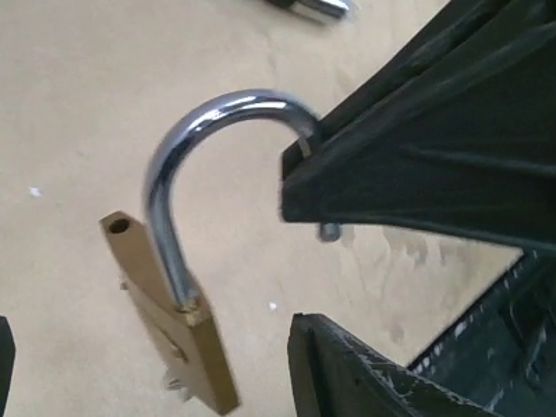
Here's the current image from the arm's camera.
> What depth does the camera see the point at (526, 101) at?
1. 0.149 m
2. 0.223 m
1.
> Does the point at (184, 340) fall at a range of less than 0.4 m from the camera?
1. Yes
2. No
1.
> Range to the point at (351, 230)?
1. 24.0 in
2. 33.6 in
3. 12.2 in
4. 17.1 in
4.
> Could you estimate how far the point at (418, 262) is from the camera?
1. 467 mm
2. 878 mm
1.
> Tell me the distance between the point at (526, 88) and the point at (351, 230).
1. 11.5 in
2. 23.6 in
1.
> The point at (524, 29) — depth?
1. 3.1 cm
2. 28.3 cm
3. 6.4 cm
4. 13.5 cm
4.
